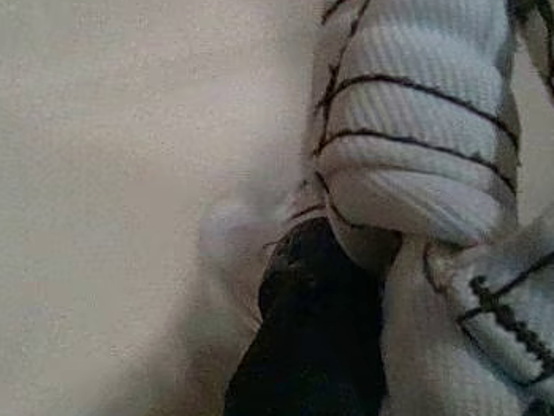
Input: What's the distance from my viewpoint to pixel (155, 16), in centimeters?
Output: 68.7 cm
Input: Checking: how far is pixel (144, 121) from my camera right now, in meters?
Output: 0.656 m
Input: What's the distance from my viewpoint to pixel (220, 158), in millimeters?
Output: 649 mm
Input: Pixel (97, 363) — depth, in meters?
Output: 0.593 m
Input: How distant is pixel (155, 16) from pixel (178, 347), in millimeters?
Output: 343 mm
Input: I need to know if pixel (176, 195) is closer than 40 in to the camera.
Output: yep
